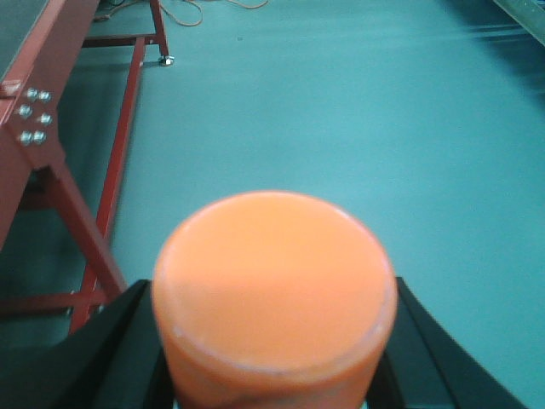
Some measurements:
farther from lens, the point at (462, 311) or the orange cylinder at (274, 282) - The point at (462, 311).
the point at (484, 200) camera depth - 4.8 feet.
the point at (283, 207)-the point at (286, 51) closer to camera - The point at (283, 207).
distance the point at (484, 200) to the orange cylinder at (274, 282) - 5.1 feet.
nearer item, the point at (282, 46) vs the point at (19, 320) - The point at (19, 320).
